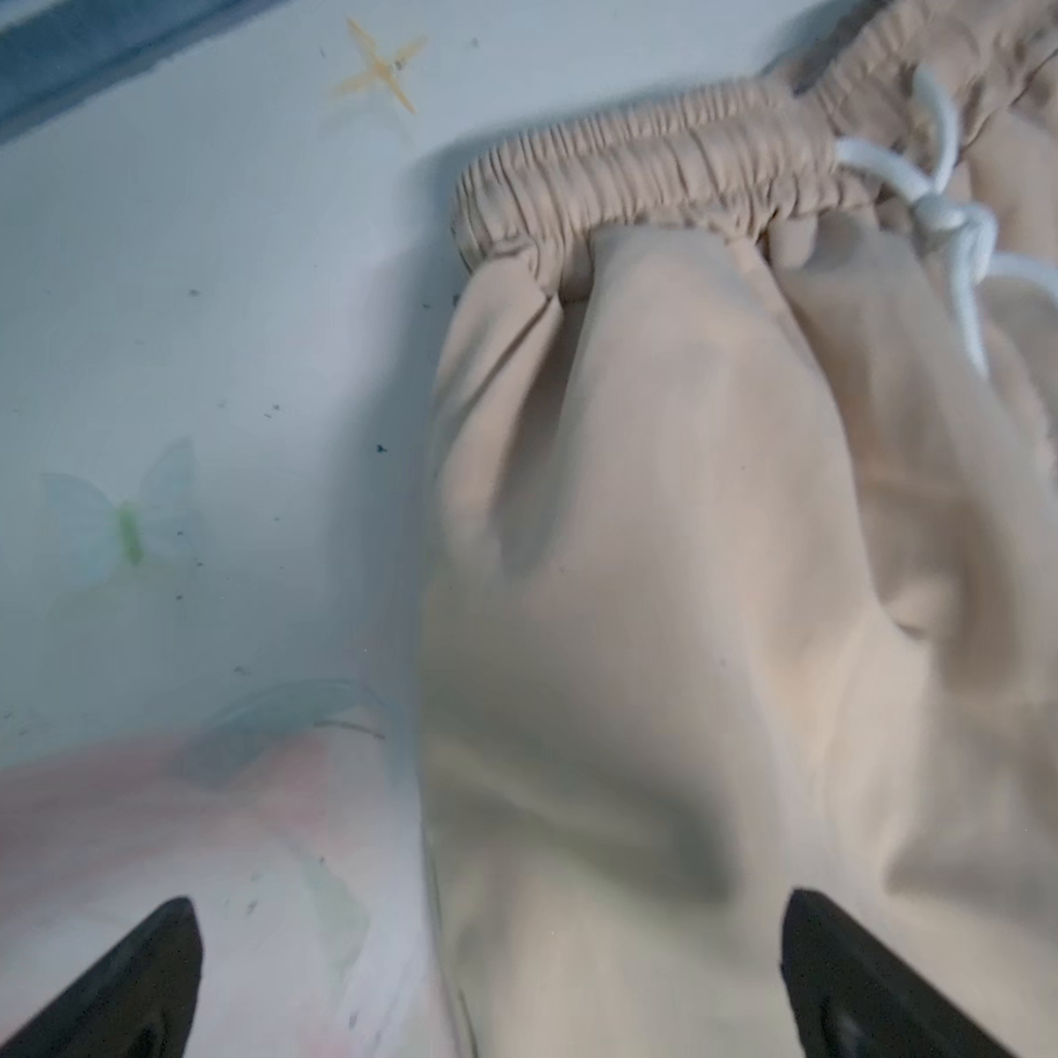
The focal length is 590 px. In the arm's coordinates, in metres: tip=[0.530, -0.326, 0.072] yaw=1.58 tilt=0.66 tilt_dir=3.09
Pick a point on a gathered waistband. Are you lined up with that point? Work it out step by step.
Gathered waistband: pixel (719, 160)
Going straight down, the gripper lands at: (474, 833)
Gap right in the picture ≈ 0.074 m
Gap up in the picture ≈ 0.178 m
Picture right, in the arm's axes = (cos(yaw), sin(yaw)) = (cos(1.58), sin(1.58)) = (-0.009, 1.000)
Picture up, in the arm's axes = (-sin(yaw), cos(yaw)) = (-1.000, -0.009)
Move = gap right × picture right + gap up × picture up = 0.074 × (-0.009, 1.000) + 0.178 × (-1.000, -0.009) = (-0.179, 0.072) m
New position = tip + move = (0.530, -0.326) + (-0.179, 0.072) = (0.351, -0.254) m
Length of the move = √((-0.179)² + 0.072²) = 0.193 m
Lined up (within 0.02 m)? 0.193 ≥ 0.02, so no
